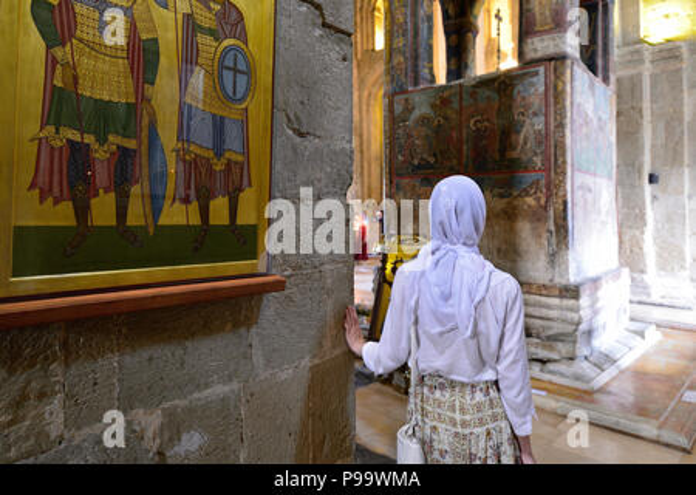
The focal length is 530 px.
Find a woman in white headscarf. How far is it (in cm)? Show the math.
Position in the image: (460, 341)
Endpoints: (438, 183), (478, 461)
Span in the image = √((478 − 438)² + (461 − 183)²) = 281 px
Physical span ≈ 91.5 cm
Distance from the camera = focal length × physical span ÷ span in the image = 530 × 91.5 ÷ 281 = 172.6 cm
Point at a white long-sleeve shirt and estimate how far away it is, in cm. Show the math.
Position in the image: (458, 350)
Endpoints: (387, 314), (528, 368)
Span in the image = √((528 − 387)² + (368 − 314)²) = 151 px
Physical span ≈ 48.3 cm
Distance from the camera = focal length × physical span ÷ span in the image = 530 × 48.3 ÷ 151 = 169.5 cm
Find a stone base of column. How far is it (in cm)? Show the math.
Position in the image: (583, 330)
Endpoints: (528, 337), (653, 325)
Span in the image = √((653 − 528)² + (337 − 325)²) = 126 px
Physical span ≈ 103.6 cm
Distance from the camera = focal length × physical span ÷ span in the image = 530 × 103.6 ÷ 126 = 435.8 cm
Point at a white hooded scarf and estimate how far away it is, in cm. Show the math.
Position in the image: (453, 257)
Endpoints: (449, 330), (460, 175)
Span in the image = √((460 − 449)² + (330 − 175)²) = 155 px
Physical span ≈ 51.2 cm
Distance from the camera = focal length × physical span ÷ span in the image = 530 × 51.2 ÷ 155 = 175.1 cm
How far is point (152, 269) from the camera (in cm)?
143.0
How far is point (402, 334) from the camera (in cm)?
179.9
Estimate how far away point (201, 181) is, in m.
1.537
